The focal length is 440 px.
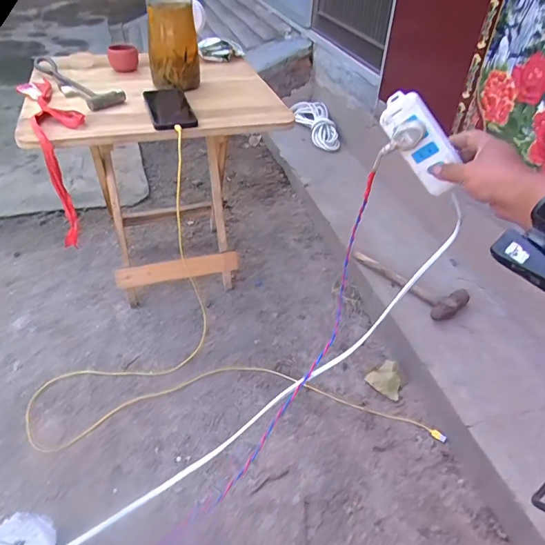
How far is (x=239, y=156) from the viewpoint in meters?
1.761

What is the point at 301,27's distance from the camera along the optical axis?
1.969m

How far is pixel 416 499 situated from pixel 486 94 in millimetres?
873

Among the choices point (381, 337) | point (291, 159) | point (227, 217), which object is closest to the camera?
point (381, 337)

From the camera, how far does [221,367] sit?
38.31 inches

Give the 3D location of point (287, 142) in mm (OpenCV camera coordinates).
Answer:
(57, -501, 1688)

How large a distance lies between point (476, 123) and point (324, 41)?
933mm

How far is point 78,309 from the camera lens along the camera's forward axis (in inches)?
43.21

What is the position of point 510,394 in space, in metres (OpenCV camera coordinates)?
(0.482, 0.248, 0.887)

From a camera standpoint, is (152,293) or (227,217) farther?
(227,217)

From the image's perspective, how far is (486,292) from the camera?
3.544 feet

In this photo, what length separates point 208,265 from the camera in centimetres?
109.6

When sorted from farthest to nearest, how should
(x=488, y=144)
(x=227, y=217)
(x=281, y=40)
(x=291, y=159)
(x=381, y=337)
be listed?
(x=281, y=40), (x=291, y=159), (x=227, y=217), (x=381, y=337), (x=488, y=144)

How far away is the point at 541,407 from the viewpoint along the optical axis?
0.863 m

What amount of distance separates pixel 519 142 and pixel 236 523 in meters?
0.927

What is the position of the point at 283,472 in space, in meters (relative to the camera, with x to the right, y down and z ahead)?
(0.021, 0.376, 0.825)

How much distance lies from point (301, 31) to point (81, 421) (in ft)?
5.920

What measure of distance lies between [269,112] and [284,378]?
554mm

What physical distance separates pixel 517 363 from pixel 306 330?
468mm

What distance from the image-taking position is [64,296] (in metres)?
1.116

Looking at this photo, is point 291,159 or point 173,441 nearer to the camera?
point 173,441

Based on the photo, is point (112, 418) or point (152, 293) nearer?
point (112, 418)

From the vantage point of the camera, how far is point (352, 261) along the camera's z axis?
1.172m
